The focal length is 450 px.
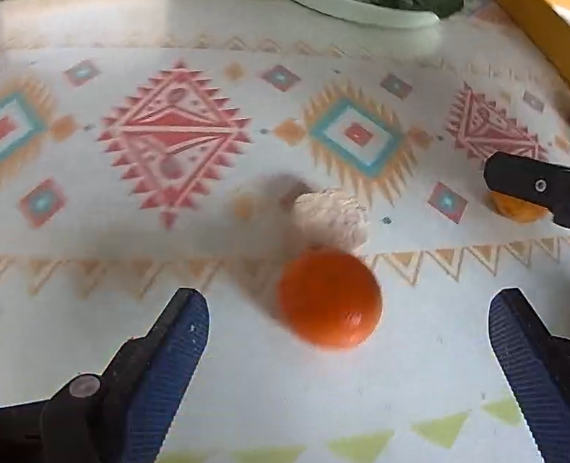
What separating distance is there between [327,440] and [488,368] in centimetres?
7.0

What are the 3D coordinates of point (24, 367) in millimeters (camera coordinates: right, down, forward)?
(-91, 49, 130)

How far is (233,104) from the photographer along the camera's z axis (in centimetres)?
21.9

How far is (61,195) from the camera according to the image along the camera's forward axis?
0.171 m

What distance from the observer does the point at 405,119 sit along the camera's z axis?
0.770 ft

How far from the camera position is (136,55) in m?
0.230

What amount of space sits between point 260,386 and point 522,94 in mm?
270

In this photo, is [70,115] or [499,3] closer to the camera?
[70,115]

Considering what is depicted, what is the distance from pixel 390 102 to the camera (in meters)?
0.241

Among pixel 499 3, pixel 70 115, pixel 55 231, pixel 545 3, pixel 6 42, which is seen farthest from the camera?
pixel 499 3

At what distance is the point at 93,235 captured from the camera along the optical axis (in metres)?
0.164

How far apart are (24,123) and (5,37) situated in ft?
0.304

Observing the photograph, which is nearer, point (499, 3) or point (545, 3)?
point (545, 3)

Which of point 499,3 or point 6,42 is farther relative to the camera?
point 499,3

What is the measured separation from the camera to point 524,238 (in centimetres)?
19.8

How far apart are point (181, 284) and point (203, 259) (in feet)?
0.044

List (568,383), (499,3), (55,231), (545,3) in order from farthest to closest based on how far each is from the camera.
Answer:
(499,3)
(545,3)
(55,231)
(568,383)

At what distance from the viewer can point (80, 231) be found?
0.164 m

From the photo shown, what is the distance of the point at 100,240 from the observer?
16.4 centimetres

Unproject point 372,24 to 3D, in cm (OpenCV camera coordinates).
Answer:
(5.9, -14.6, 28.5)

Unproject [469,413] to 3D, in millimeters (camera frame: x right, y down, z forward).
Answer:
(65, 69, 144)

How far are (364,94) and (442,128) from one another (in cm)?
4.9

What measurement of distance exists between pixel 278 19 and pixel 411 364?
233mm
